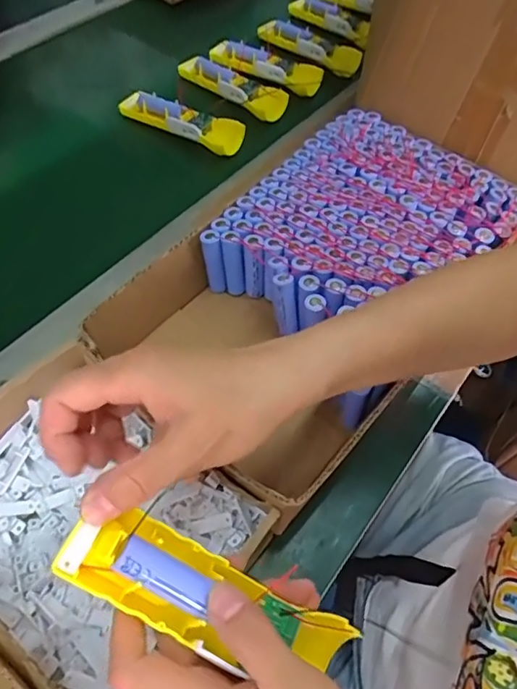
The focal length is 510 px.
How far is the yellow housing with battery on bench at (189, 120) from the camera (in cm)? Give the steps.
Edges: (120, 102), (242, 142)
True size ~ 15.7 cm
Size in pixels = sqrt((242 - 120)**2 + (142 - 102)**2) = 128 px
Depth = focal length * true size / size in pixels = 510 * 15.7 / 128 = 62.6 cm
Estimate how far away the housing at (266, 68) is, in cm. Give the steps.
Edges: (212, 48), (320, 87)
True size ~ 15.3 cm
Size in pixels = sqrt((320 - 212)**2 + (87 - 48)**2) = 115 px
Depth = focal length * true size / size in pixels = 510 * 15.3 / 115 = 67.9 cm
